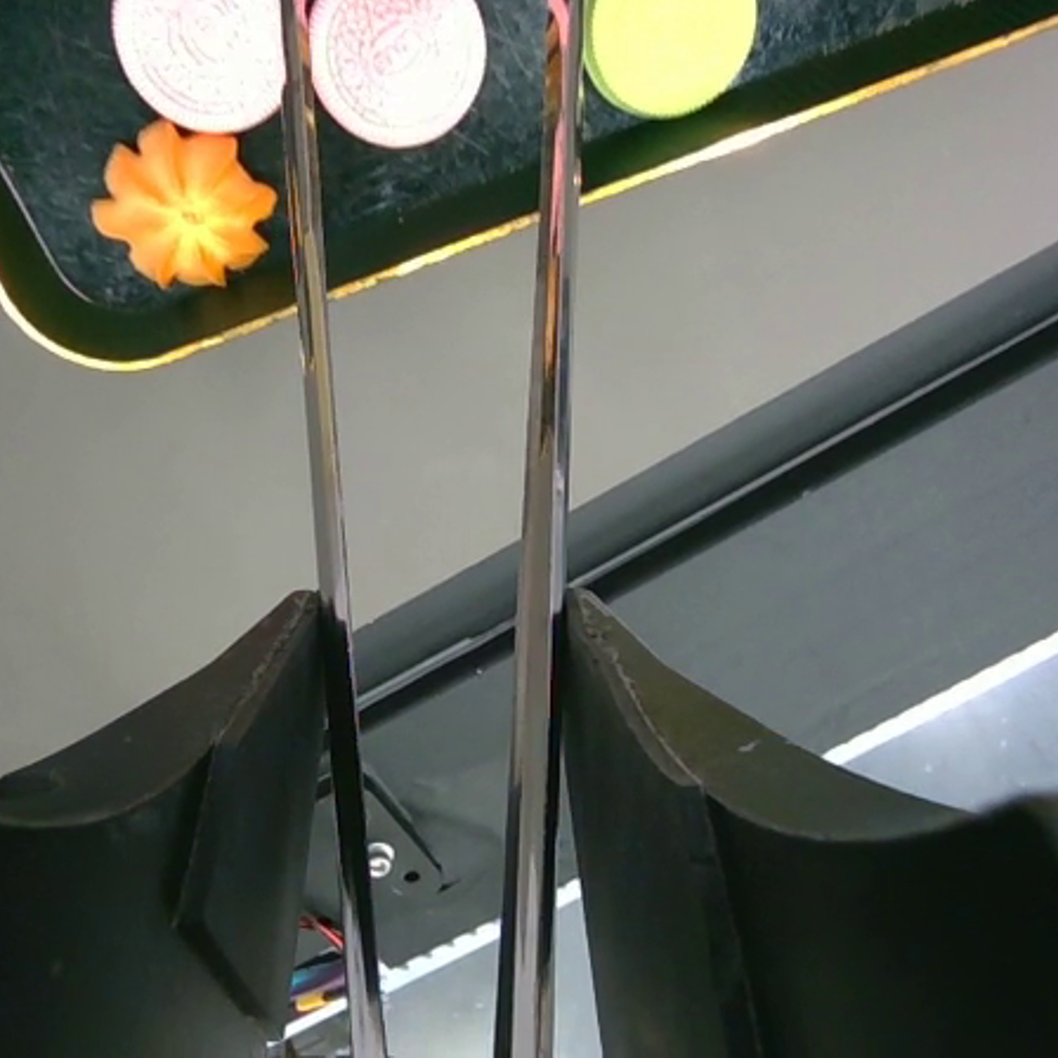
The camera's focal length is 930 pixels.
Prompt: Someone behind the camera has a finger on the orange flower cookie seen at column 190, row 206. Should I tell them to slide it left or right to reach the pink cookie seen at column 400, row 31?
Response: right

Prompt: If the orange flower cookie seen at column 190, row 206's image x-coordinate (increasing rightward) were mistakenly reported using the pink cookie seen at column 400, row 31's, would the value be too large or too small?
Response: too large

